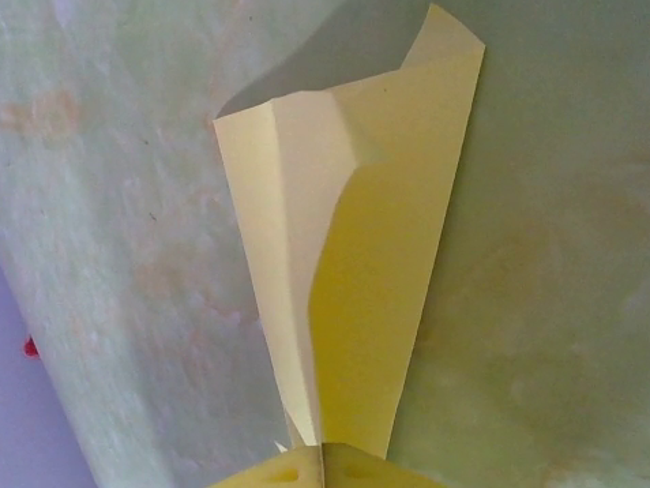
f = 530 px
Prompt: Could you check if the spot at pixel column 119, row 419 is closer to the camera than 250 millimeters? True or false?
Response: false

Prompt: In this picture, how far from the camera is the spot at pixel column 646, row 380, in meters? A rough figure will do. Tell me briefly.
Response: The spot at pixel column 646, row 380 lies at roughly 0.08 meters from the camera.

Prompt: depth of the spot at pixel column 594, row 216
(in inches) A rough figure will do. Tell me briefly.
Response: The camera sees the spot at pixel column 594, row 216 at a depth of 3 inches.

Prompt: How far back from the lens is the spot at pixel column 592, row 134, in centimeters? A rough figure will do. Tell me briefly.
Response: Looking through the camera, the spot at pixel column 592, row 134 is about 7 centimeters away.

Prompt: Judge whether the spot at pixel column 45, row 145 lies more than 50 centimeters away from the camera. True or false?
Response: false

